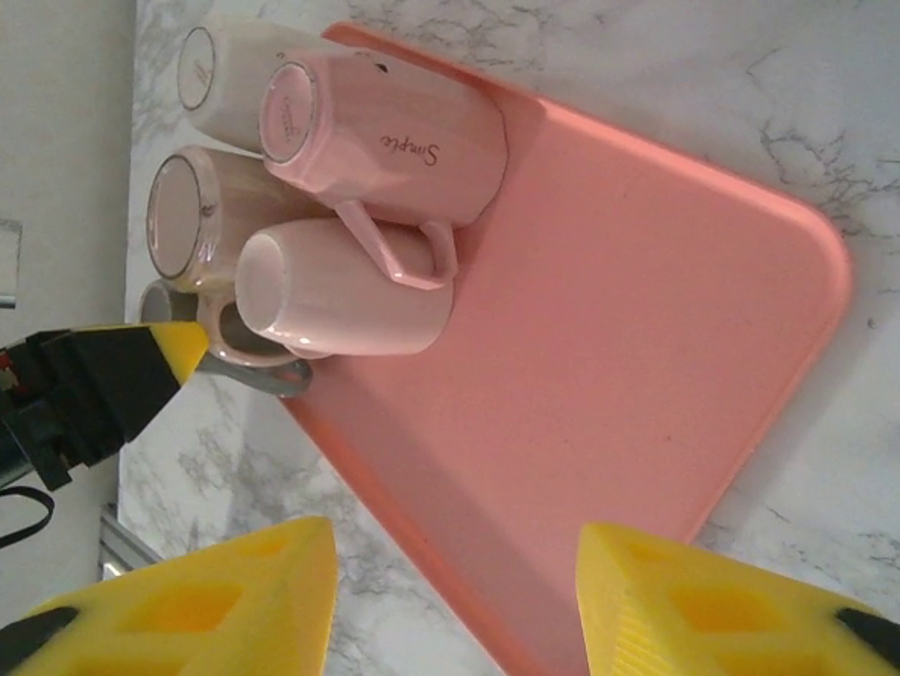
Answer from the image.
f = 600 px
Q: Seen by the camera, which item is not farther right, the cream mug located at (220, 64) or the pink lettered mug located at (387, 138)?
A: the cream mug
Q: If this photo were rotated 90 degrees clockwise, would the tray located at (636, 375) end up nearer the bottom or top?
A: bottom
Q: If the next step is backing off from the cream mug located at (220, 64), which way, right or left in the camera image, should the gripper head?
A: right
